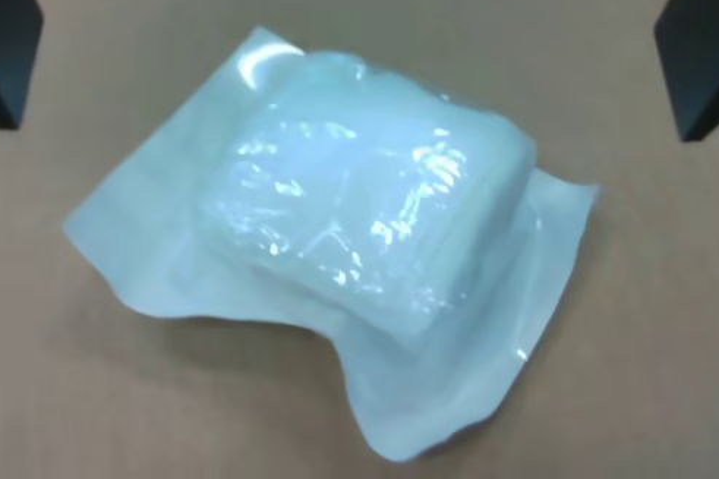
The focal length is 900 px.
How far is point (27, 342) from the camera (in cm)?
17.5
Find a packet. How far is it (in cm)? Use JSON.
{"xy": [358, 232], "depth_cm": 15.2}
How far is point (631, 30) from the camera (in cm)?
21.3
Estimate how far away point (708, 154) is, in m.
0.20
